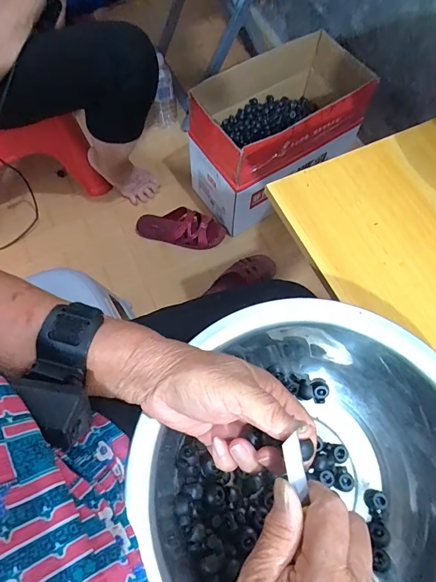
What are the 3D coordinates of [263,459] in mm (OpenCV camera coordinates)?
(31, 115, 248)

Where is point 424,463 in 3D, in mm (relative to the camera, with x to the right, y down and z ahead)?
(188, 157, 330)

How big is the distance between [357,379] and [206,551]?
0.690 ft

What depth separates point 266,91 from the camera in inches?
35.87

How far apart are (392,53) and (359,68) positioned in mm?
76

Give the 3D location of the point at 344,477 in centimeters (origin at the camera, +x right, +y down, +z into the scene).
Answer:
(12.1, 17.8, 34.6)

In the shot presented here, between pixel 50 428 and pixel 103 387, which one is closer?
pixel 50 428

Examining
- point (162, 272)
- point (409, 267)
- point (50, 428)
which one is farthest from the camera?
point (162, 272)

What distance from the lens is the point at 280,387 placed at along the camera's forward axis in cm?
26.9

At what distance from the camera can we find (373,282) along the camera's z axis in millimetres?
395

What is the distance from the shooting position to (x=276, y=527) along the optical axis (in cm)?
21.5

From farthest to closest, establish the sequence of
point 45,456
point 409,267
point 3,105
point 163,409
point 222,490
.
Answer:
point 3,105 > point 409,267 > point 222,490 > point 163,409 > point 45,456

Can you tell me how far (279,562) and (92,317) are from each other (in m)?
0.19

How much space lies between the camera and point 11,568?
0.481 ft

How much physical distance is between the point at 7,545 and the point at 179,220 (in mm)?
867

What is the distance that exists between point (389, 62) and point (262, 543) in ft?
3.31

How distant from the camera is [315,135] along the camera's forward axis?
0.80 meters

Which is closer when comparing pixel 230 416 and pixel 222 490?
pixel 230 416

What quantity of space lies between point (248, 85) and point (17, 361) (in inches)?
33.13

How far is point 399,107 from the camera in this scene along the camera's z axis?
89.8 centimetres

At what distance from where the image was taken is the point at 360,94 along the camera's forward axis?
2.572 ft

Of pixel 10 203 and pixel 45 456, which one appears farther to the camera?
pixel 10 203

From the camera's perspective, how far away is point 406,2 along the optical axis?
0.80 metres
